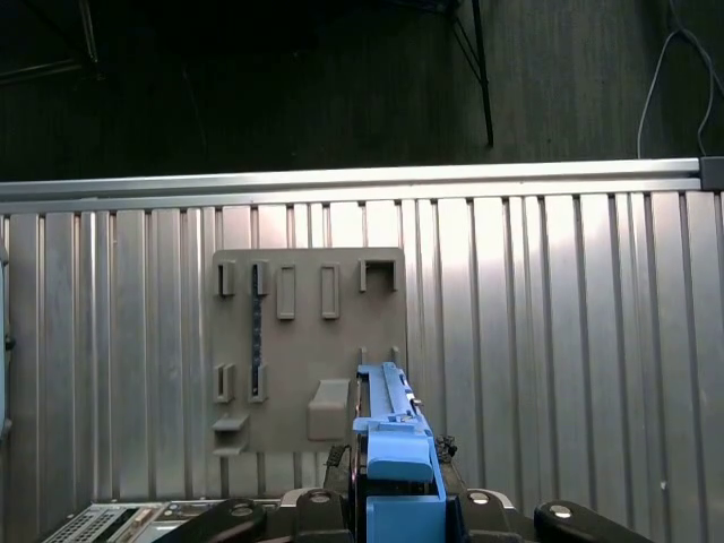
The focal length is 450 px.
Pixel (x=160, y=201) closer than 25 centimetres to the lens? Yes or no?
No.
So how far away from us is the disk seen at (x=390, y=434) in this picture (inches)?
Roughly 5.3 inches.
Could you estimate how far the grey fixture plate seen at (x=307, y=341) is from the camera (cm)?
Roughly 47.6 centimetres.
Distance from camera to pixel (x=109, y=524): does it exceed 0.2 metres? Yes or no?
Yes.
